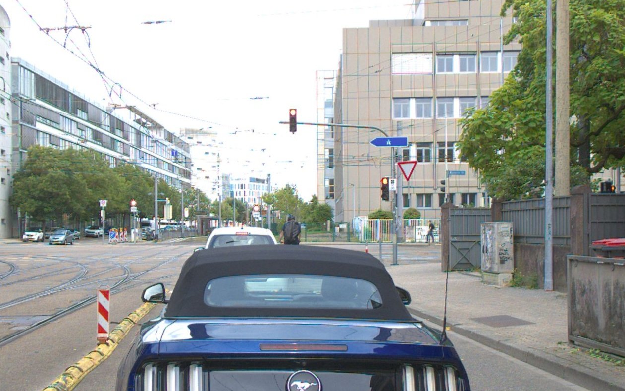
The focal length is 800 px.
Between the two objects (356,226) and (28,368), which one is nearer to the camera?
(28,368)

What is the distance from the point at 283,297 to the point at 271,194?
7088 cm

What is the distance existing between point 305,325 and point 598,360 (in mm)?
5754

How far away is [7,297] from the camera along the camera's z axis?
16.9 m

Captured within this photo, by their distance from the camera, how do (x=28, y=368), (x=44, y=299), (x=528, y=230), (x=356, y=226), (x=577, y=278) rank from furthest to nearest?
(x=356, y=226) > (x=528, y=230) > (x=44, y=299) > (x=577, y=278) > (x=28, y=368)

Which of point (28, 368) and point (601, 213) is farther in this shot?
point (601, 213)

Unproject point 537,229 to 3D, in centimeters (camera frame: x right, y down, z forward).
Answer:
(483, 71, 1749)

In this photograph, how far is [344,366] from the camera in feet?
11.6

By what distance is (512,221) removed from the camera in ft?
60.0

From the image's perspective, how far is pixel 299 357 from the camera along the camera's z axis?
11.6ft

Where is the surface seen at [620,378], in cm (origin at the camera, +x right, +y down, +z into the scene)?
(294, 167, 776)

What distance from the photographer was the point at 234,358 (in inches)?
138

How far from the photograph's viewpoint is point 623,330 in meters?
8.62

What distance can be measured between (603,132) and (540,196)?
1359 centimetres

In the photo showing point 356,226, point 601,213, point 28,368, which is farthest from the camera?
point 356,226

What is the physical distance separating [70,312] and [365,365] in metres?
11.6

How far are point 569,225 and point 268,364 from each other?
13.5 metres

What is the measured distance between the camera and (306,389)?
3.52m

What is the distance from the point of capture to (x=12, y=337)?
1095 cm

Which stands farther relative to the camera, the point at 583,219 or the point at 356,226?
the point at 356,226

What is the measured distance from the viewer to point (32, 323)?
1239 centimetres

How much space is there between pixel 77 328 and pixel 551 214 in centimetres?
960

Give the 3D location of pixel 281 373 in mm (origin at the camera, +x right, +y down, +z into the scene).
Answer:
(-141, 756, 3529)
